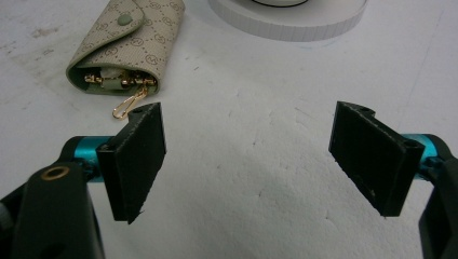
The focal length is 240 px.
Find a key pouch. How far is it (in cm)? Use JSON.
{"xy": [117, 67], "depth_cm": 15.8}
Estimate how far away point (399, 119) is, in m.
0.164
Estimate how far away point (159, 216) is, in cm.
12.2
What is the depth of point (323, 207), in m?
0.128
